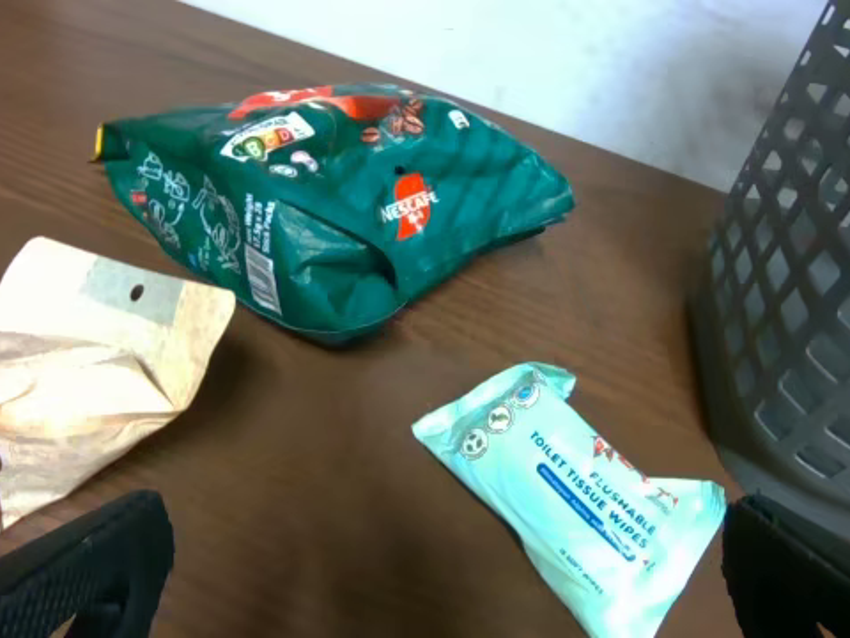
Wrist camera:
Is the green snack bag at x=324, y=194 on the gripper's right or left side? Should be left.
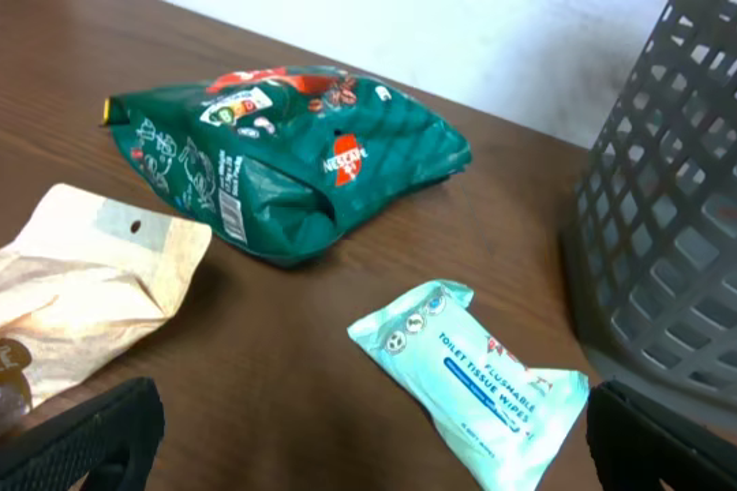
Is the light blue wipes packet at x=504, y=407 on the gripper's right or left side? Should be right.
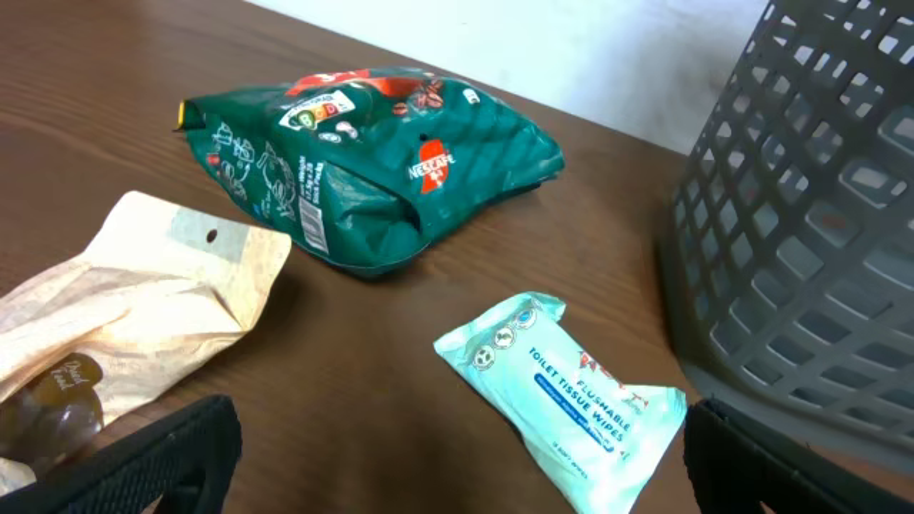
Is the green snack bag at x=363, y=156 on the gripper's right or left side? Should be left.
